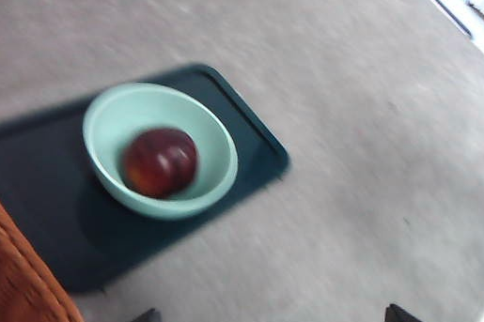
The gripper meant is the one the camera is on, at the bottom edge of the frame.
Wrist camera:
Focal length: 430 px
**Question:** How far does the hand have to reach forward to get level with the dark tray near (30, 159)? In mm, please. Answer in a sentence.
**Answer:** The along-axis distance from the fingertips to the dark tray near (30, 159) works out to 249 millimetres.

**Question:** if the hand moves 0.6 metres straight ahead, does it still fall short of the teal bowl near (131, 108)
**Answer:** No

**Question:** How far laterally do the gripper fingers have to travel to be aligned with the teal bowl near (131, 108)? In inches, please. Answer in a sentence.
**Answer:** Relative to the jaws, the side-to-side position of the teal bowl near (131, 108) is 5.1 inches to the left.

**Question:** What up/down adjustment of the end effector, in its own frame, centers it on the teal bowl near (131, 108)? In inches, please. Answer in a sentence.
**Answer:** For the arm to point straight at the teal bowl near (131, 108), its up/down shift in the end effector's frame is 1.1 inches up.

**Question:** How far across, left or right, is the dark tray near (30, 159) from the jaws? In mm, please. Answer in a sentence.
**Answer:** In the left-right direction, the dark tray near (30, 159) is displaced from the claw by 206 millimetres to the left.

